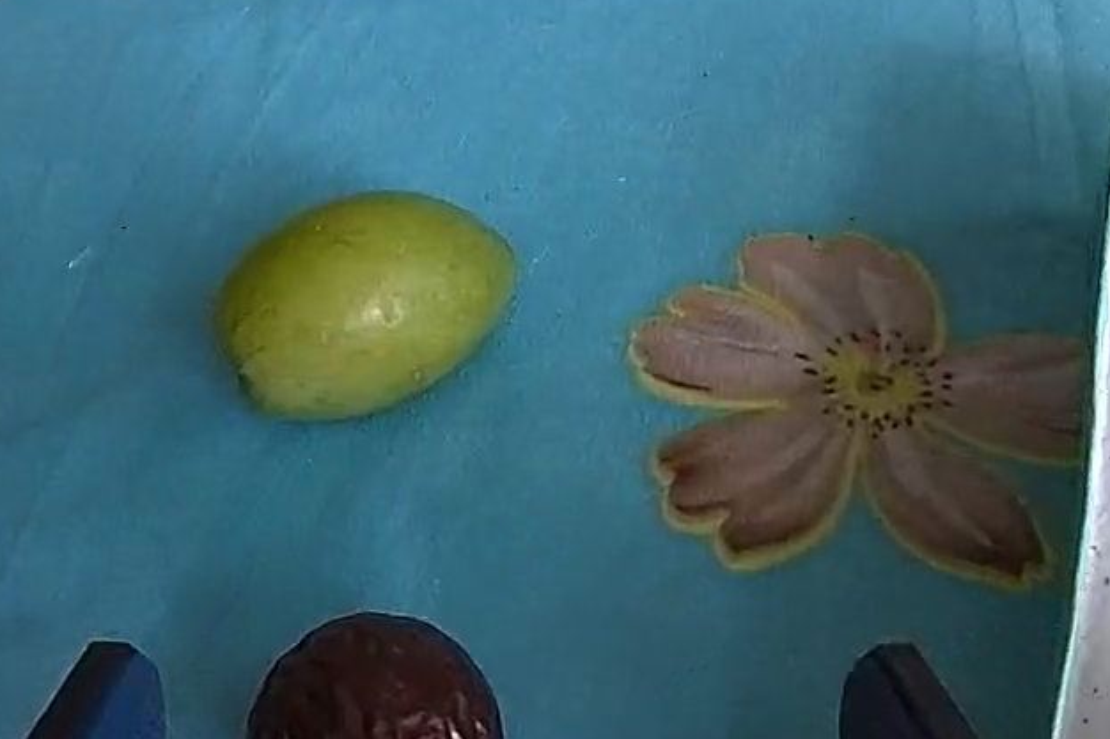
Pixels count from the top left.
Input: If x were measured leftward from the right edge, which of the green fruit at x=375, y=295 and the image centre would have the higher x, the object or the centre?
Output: The object
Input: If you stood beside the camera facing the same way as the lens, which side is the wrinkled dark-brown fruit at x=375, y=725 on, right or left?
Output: Left
